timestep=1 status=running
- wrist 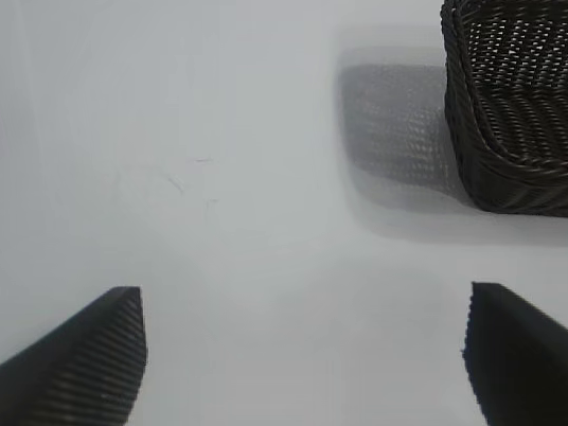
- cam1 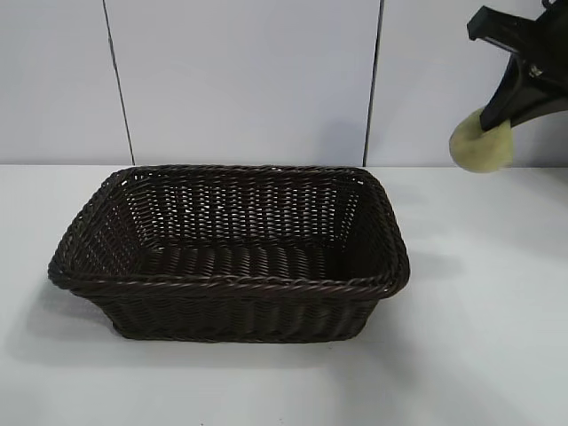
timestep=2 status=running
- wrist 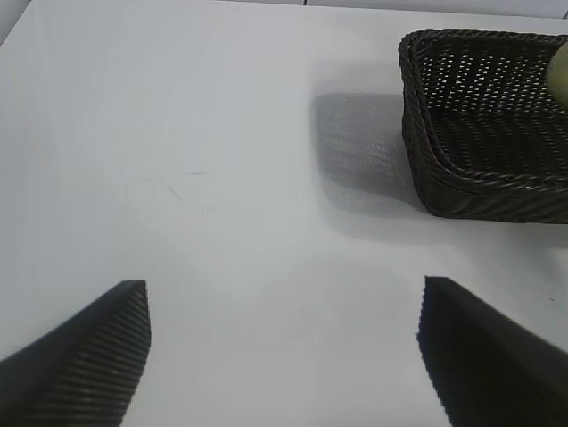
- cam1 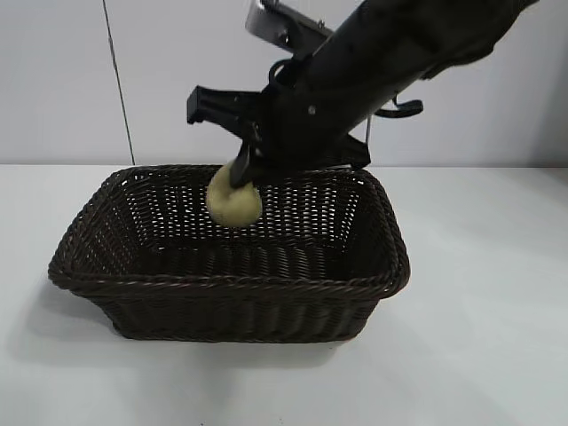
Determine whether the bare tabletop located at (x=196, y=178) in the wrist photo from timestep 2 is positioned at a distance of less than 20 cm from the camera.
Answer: no
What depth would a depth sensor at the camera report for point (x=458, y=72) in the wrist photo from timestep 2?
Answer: about 47.8 cm
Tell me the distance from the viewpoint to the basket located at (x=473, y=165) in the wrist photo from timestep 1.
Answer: about 38.4 cm
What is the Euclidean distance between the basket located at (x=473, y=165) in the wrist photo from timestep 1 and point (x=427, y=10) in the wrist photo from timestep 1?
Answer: about 26.1 cm
